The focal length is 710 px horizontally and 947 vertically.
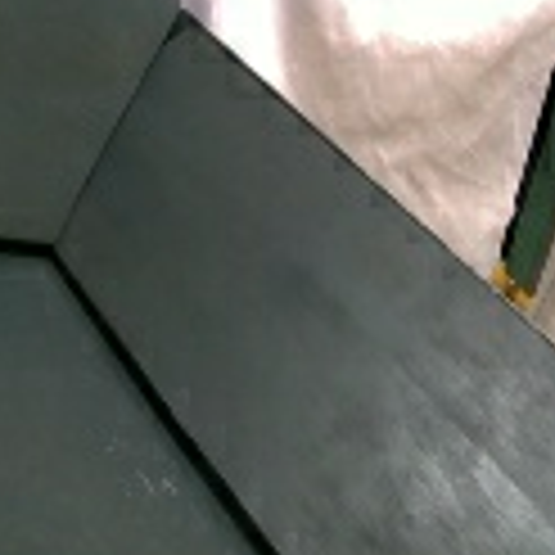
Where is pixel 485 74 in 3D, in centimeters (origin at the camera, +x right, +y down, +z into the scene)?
(17.4, -12.8, 57.7)

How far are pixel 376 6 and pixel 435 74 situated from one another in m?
0.081

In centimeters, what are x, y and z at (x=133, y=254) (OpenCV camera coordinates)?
(-10.0, -1.2, 50.1)

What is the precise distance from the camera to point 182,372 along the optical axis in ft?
1.484

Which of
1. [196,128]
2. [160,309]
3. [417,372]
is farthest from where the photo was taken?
[196,128]

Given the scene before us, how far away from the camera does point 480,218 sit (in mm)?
590

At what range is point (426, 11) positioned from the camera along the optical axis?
612mm

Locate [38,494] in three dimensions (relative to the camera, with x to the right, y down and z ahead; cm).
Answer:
(-11.1, 7.6, 34.3)

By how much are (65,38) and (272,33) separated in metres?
0.237

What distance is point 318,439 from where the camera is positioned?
424mm

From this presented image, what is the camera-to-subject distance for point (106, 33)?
1.848 feet

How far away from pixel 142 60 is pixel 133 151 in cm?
7.8

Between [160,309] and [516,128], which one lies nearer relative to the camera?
[160,309]

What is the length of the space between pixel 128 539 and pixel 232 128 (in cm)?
27.6

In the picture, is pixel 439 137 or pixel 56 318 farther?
pixel 439 137

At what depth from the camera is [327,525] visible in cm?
39.9

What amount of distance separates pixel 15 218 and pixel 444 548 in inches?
12.57

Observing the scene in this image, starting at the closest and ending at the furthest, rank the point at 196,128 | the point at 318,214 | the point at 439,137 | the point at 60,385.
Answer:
1. the point at 60,385
2. the point at 318,214
3. the point at 196,128
4. the point at 439,137

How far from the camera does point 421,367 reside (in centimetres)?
44.4

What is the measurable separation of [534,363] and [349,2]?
0.332 metres

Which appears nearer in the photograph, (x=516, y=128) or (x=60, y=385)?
(x=60, y=385)

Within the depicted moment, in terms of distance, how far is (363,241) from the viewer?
1.624 ft

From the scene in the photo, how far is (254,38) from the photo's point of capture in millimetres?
713
